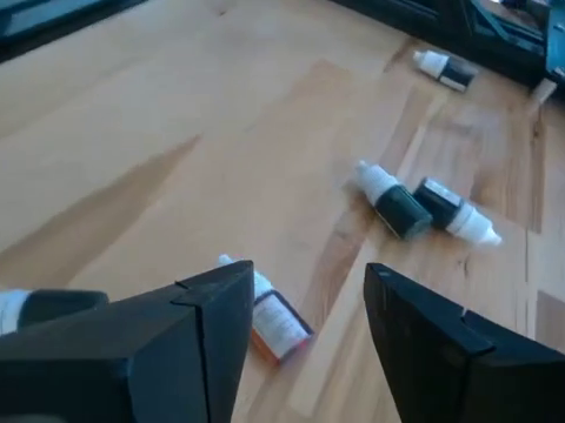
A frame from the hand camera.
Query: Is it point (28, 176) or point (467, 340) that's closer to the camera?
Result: point (467, 340)
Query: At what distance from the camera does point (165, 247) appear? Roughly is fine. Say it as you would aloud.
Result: one hundred sixty-six millimetres
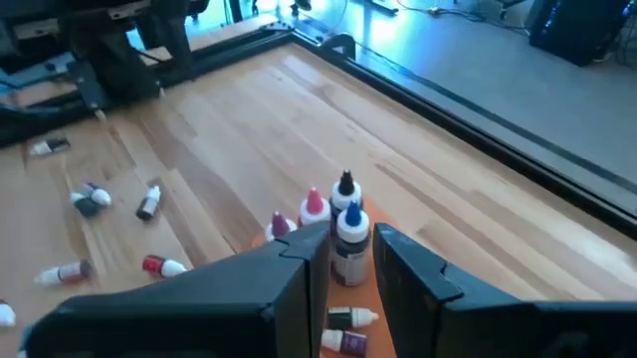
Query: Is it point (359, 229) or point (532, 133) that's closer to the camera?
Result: point (359, 229)
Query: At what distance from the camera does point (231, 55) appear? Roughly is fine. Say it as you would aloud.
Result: six hundred seventy-four millimetres
